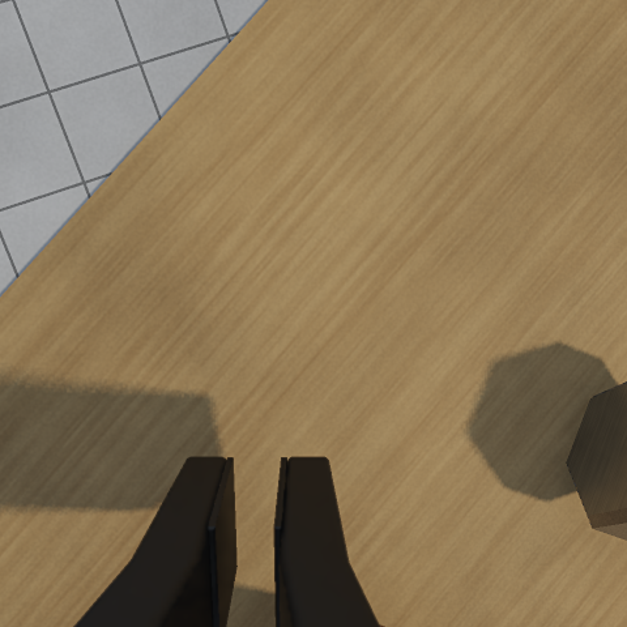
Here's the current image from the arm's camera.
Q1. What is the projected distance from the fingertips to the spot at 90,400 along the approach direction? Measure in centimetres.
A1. 2.0 cm

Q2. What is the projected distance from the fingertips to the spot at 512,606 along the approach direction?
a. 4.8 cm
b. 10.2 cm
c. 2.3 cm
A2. c

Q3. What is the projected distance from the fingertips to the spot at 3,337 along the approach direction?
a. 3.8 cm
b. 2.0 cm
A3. b

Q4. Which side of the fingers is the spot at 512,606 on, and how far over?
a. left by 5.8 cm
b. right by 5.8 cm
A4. b

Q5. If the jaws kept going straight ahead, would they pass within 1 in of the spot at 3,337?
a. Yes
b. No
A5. b

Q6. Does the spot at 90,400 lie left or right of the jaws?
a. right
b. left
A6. b

